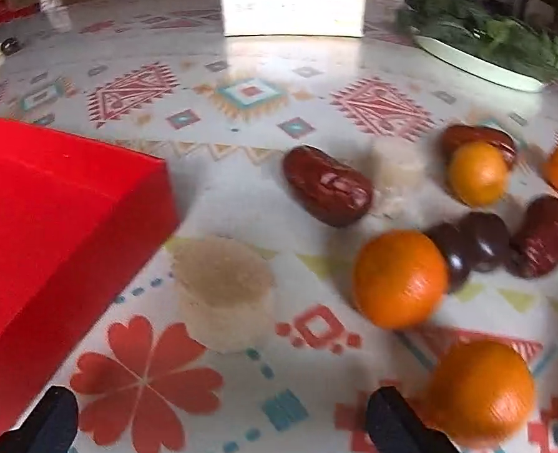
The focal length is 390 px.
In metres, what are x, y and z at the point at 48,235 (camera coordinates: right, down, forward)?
(-0.108, 0.001, 0.158)

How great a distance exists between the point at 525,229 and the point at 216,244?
0.13 metres

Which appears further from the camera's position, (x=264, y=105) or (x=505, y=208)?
(x=264, y=105)

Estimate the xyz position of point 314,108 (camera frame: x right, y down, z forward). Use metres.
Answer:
(0.025, -0.078, 0.246)

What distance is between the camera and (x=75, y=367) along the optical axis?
11.8 centimetres

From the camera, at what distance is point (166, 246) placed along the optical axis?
0.522ft

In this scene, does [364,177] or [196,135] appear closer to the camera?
[364,177]

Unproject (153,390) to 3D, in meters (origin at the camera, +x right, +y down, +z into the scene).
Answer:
(-0.041, 0.054, 0.115)

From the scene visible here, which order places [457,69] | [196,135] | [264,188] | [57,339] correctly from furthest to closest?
[457,69] → [196,135] → [264,188] → [57,339]

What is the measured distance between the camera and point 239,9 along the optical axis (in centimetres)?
32.1

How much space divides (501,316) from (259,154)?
0.14m

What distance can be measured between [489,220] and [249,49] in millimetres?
260

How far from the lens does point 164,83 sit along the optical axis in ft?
0.89

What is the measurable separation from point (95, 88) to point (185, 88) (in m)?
0.08

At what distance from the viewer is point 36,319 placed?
10.1 centimetres

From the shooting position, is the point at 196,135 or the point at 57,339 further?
the point at 196,135

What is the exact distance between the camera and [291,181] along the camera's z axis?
0.17 metres

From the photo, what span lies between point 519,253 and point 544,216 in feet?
0.08

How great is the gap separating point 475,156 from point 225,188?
12.5 cm

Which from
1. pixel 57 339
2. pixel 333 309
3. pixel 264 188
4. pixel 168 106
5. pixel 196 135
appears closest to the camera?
pixel 57 339

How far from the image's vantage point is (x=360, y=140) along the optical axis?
221 mm

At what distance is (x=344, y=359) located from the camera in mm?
127

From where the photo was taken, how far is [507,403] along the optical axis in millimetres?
86
